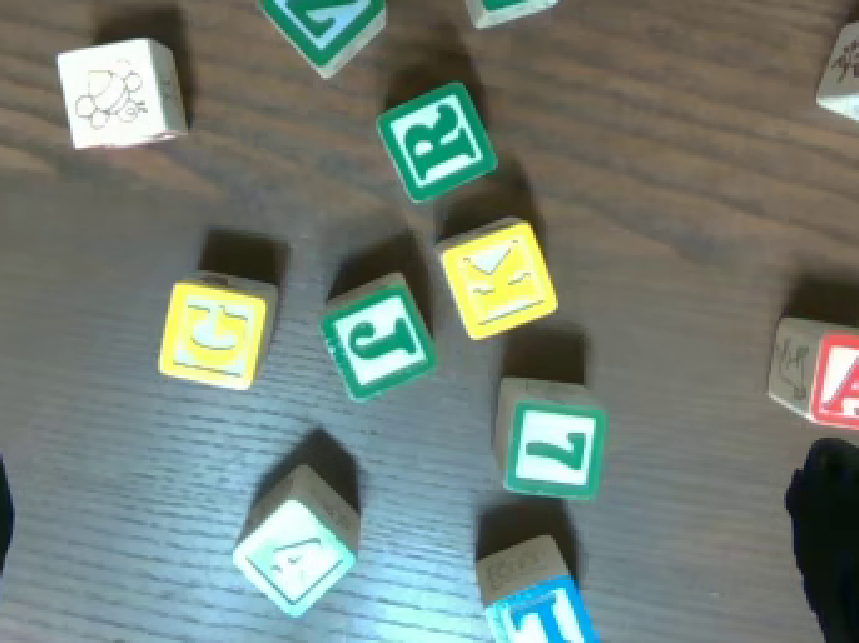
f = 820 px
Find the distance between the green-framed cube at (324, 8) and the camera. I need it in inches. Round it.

10

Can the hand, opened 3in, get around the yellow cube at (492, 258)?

yep

